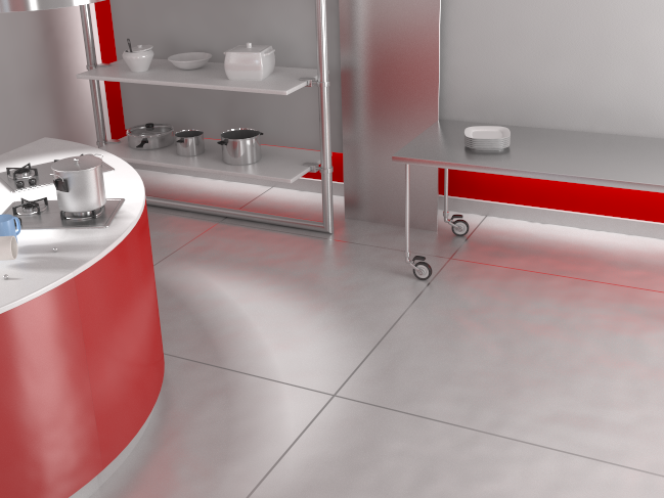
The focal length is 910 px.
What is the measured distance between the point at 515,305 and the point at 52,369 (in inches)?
95.3

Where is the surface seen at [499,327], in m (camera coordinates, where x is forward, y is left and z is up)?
(4.32, -0.78, -0.37)

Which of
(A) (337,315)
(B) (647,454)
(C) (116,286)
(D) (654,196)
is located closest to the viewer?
(C) (116,286)

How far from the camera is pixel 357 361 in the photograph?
4070 mm

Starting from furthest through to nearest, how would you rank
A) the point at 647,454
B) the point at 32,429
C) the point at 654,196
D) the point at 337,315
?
the point at 654,196
the point at 337,315
the point at 647,454
the point at 32,429

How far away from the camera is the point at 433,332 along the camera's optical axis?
429 cm

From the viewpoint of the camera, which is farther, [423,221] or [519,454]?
[423,221]

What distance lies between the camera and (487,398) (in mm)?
3780

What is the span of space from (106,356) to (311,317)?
1473 millimetres

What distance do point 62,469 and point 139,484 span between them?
35cm

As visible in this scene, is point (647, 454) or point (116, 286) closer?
point (116, 286)

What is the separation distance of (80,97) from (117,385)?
3.61 m

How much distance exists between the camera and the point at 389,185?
543cm

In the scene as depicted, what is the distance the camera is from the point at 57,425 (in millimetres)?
2987

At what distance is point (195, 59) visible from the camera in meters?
5.61

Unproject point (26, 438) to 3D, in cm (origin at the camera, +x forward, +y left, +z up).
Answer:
(289, 98, -61)

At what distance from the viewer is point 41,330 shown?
112 inches

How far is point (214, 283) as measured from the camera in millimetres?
4842

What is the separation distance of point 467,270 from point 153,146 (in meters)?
2.16

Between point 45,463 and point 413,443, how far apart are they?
137cm

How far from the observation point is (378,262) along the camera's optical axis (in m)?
5.04

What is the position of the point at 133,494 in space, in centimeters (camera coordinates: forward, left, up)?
(326, 72, -88)
